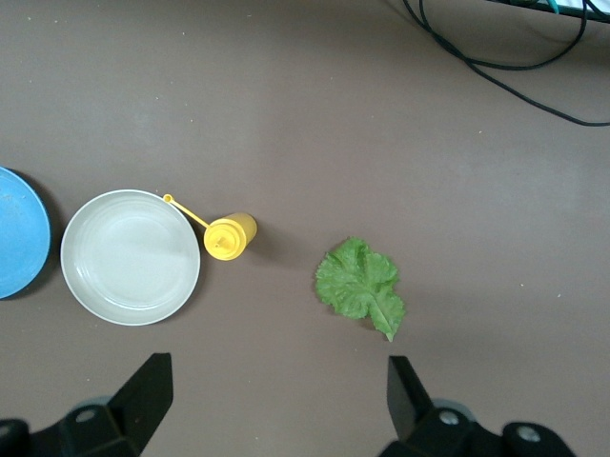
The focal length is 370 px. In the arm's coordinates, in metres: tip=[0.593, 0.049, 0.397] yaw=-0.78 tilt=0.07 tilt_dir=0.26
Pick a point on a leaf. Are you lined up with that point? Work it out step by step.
Leaf: pixel (356, 278)
Where the gripper would land: (289, 253)
Offset right in the image: about 0.102 m
Offset up in the image: about -0.038 m
Image right, in the arm's axes = (cos(yaw), sin(yaw)) = (cos(-0.78), sin(-0.78)) = (0.711, -0.703)
Image up, in the arm's axes = (-sin(yaw), cos(yaw)) = (0.703, 0.711)
Move = offset right * image right + offset up * image up = 0.102 * (0.711, -0.703) + (-0.038) * (0.703, 0.711) = (0.046, -0.099) m
Target = tip + move = (0.593, 0.049) + (0.046, -0.099) = (0.639, -0.050) m
Length of the move = sqrt(0.046^2 + (-0.099)^2) = 0.109 m
Lined up (within 0.02 m)? 0.109 >= 0.02, so no
